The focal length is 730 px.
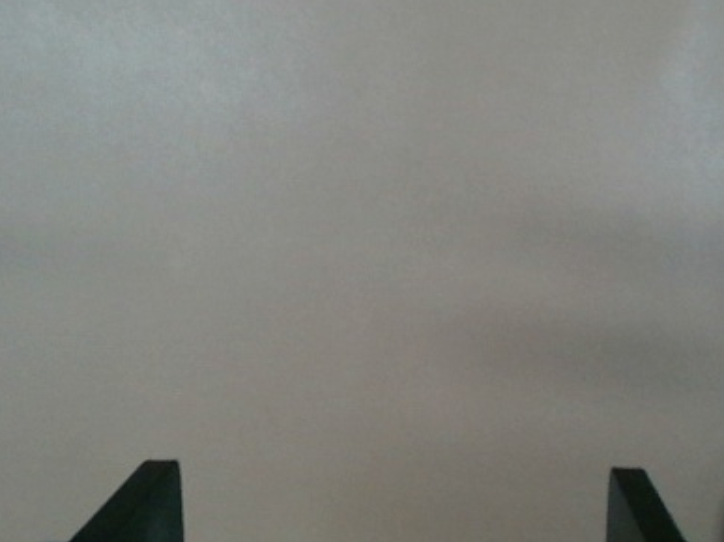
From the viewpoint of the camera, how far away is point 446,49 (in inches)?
20.19

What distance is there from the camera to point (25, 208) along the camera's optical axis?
545mm

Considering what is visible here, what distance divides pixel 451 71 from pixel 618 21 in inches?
5.05

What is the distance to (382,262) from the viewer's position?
1.775 feet

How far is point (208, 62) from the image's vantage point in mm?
522

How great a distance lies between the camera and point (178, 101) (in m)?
0.53

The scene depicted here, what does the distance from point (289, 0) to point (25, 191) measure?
23.3 centimetres

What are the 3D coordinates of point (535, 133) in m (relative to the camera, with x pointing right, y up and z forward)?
(0.128, 0.101, 0.520)

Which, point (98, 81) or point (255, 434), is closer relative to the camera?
point (98, 81)

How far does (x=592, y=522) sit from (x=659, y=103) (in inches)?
13.09

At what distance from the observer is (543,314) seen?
54.4 cm

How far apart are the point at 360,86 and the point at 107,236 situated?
21.3 centimetres

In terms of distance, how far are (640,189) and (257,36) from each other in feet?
0.99

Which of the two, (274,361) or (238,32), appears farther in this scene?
(274,361)

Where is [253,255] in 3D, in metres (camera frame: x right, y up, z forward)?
(-0.078, 0.012, 0.544)

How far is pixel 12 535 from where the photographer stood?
589 mm

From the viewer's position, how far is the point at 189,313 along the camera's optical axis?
0.55 m

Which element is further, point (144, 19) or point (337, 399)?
point (337, 399)

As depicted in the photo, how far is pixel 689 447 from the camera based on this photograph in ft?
1.83

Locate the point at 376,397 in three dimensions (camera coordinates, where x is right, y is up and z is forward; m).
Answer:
(0.013, -0.095, 0.559)

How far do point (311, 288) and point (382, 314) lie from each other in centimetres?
5.6
